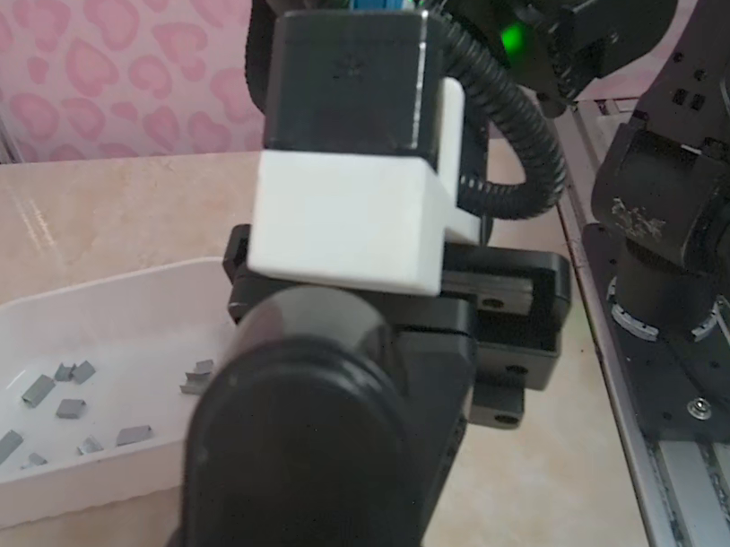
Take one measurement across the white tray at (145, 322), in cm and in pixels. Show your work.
True size ≈ 17.1 cm
Edge pixels: (48, 293), (96, 505)
Apparent size = √((96 − 48)² + (505 − 293)²) = 217 px
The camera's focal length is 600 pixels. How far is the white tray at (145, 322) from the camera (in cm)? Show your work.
Distance from the camera = focal length × true size ÷ apparent size = 600 × 17.1 ÷ 217 = 47.3 cm
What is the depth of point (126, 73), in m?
0.793
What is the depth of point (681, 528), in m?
0.351
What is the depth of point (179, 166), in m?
0.755
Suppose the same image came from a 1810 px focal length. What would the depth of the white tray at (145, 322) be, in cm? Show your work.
Distance from the camera = focal length × true size ÷ apparent size = 1810 × 17.1 ÷ 217 = 142.6 cm
